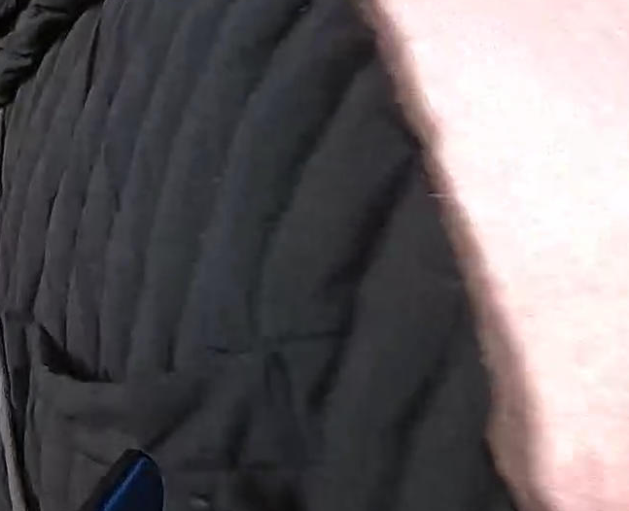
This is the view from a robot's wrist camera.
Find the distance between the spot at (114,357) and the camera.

around 18.0 cm

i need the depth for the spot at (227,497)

around 14.5 cm

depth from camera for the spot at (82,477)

around 18.2 cm

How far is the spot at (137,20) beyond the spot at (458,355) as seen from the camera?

around 6.5 cm

